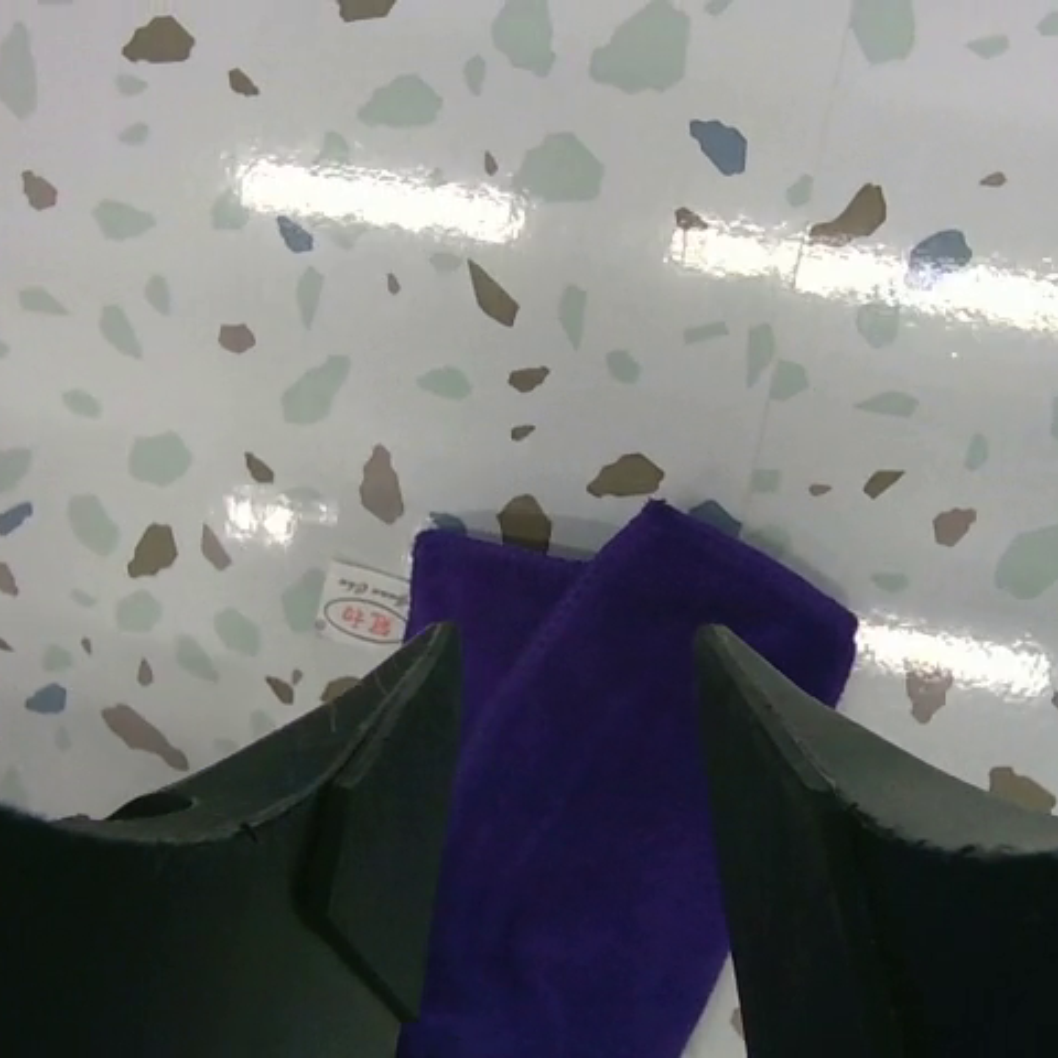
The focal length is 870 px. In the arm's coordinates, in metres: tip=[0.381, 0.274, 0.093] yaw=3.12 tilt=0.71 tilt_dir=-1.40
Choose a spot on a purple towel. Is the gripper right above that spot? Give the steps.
Purple towel: pixel (578, 946)
Spot straight below the gripper: (620, 569)
Error right in the picture ≈ -0.012 m
Error up in the picture ≈ -0.108 m
Picture right, in the arm's axes = (cos(yaw), sin(yaw)) = (cos(3.12), sin(3.12)) = (-1.000, 0.022)
Picture up, in the arm's axes = (-sin(yaw), cos(yaw)) = (-0.022, -1.000)
Move = error right × picture right + error up × picture up = -0.012 × (-1.000, 0.022) + (-0.108) × (-0.022, -1.000) = (0.014, 0.108) m
Goal = tip + move = (0.381, 0.274) + (0.014, 0.108) = (0.395, 0.382) m
Length of the move = √(0.014² + 0.108²) = 0.109 m
Lined up (within 0.02 m)? 0.109 ≥ 0.02, so no
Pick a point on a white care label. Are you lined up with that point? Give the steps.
White care label: pixel (362, 600)
Spot straight below the gripper: (620, 569)
Error right in the picture ≈ -0.075 m
Error up in the picture ≈ -0.016 m
Picture right, in the arm's axes = (cos(yaw), sin(yaw)) = (cos(3.12), sin(3.12)) = (-1.000, 0.022)
Picture up, in the arm's axes = (-sin(yaw), cos(yaw)) = (-0.022, -1.000)
Move = error right × picture right + error up × picture up = -0.075 × (-1.000, 0.022) + (-0.016) × (-0.022, -1.000) = (0.075, 0.014) m
Goal = tip + move = (0.381, 0.274) + (0.075, 0.014) = (0.456, 0.288) m
Length of the move = √(0.075² + 0.014²) = 0.076 m
Lined up (within 0.02 m)? 0.076 ≥ 0.02, so no
